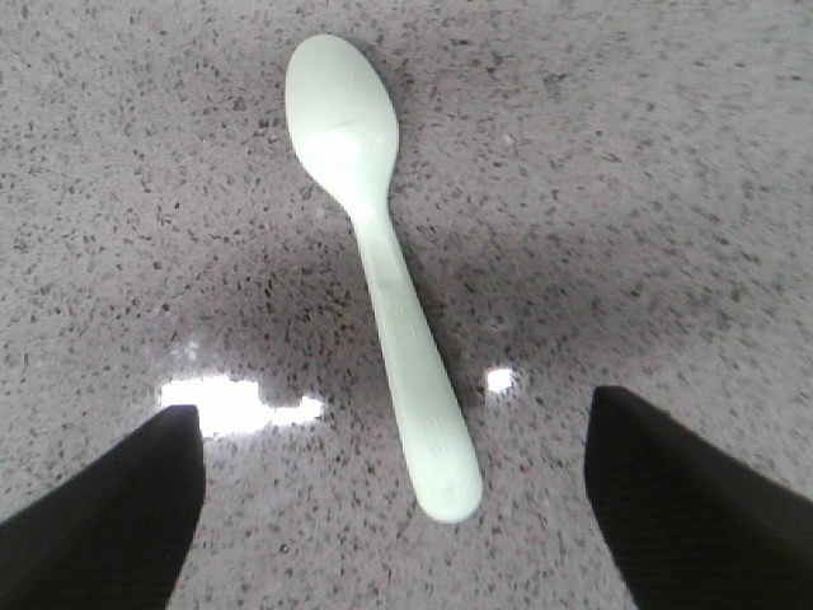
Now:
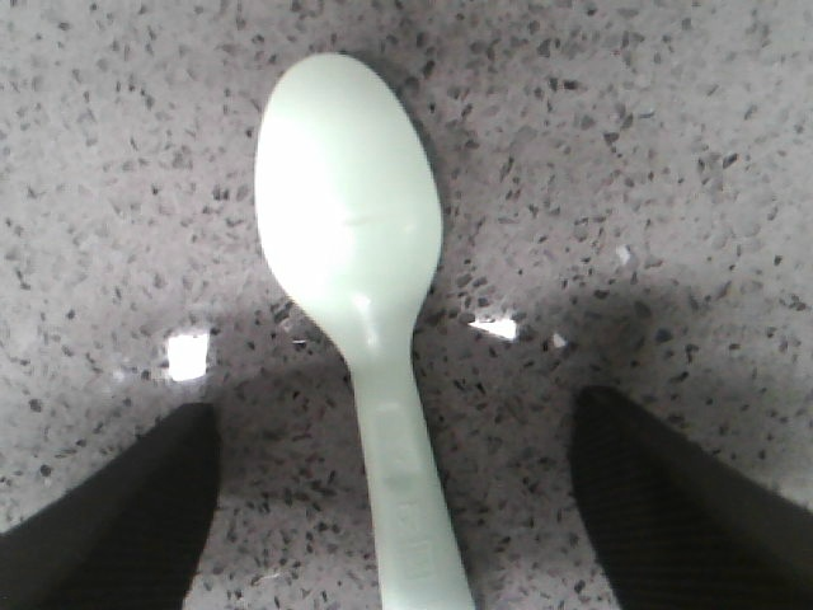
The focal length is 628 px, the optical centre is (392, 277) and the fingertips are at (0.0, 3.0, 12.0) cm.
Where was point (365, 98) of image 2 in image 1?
[345, 56]
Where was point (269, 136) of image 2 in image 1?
[290, 81]
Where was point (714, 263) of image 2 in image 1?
[561, 139]
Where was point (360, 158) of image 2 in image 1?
[345, 89]
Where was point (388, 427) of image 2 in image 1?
[378, 252]
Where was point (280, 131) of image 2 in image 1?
[297, 76]
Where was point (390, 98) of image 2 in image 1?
[360, 57]
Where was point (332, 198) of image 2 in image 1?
[331, 114]
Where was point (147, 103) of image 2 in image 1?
[216, 74]
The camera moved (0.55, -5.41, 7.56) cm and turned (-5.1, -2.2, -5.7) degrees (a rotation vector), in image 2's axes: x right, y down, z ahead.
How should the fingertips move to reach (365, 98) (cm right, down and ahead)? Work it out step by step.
Match in image 1: (345, 56)
Lens distortion: small
Corrected for the turn = (345, 56) rotated by (5.1, 2.2, 5.7) degrees = (394, -11)
Disparity in y = -11 − 98 = -109 px
Pixels from centre = -11 − 277 = -288 px
Depth = (focal length × move down − pixels from centre × move ahead) ÷ disparity = (628 × (-5.41) − (-288) × 7.56) ÷ (-109) = (-3397.48 − (-2177.28)) ÷ (-109) = -1220.2 ÷ (-109) = 11.2 cm
Right of the camera = (x − centre x) × depth ÷ focal length = (365 − 392) × 11.2 ÷ 628 = -0.5 cm
Down from the camera = (y − centre y) × depth ÷ focal length = (98 − 277) × 11.2 ÷ 628 = -3.2 cm
From the fingertips = (right, down, depth) − fingertips = (-0.5, -3.2, 11.2) − (0.0, 3.0, 12.0) = (-0.5, -6.2, -0.8) cm
Is that point where the fingertips would close? no
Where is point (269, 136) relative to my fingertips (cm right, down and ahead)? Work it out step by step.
Match in image 1: (290, 81)
Lens distortion: small
Corrected for the turn = (290, 81) rotated by (5.1, 2.2, 5.7) degrees = (335, 11)
Disparity in y = 11 − 136 = -125 px
Pixels from centre = 11 − 277 = -266 px
Depth = (focal length × move down − pixels from centre × move ahead) ÷ disparity = (628 × (-5.41) − (-266) × 7.56) ÷ (-125) = (-3397.48 − (-2010.96)) ÷ (-125) = -1386.52 ÷ (-125) = 11.1 cm
Right of the camera = (x − centre x) × depth ÷ focal length = (269 − 392) × 11.1 ÷ 628 = -2.2 cm
Down from the camera = (y − centre y) × depth ÷ focal length = (136 − 277) × 11.1 ÷ 628 = -2.5 cm
From the fingertips = (right, down, depth) − fingertips = (-2.2, -2.5, 11.1) − (0.0, 3.0, 12.0) = (-2.2, -5.5, -0.9) cm
Is that point where the fingertips would close? no
